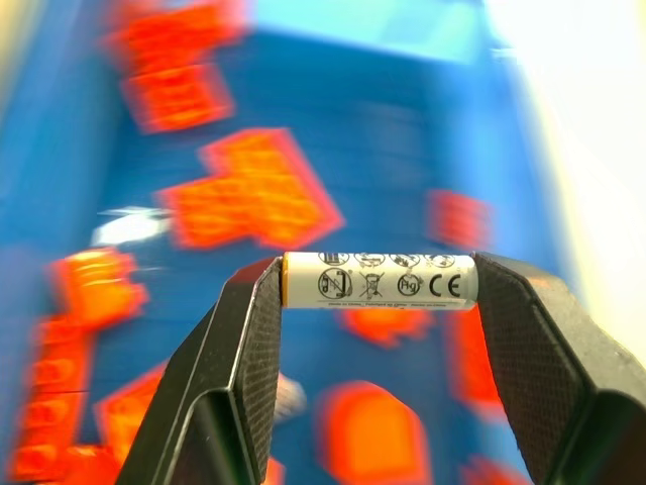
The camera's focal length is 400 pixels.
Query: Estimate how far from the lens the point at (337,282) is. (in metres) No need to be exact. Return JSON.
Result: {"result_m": 0.10}
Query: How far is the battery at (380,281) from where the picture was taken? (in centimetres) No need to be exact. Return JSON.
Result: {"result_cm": 10}
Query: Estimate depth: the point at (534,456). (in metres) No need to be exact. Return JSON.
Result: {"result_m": 0.07}
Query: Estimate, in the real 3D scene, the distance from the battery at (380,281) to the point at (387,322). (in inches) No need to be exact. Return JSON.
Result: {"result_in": 4}
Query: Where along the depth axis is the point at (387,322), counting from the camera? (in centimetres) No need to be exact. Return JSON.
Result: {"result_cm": 18}
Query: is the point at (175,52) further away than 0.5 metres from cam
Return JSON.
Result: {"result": false}
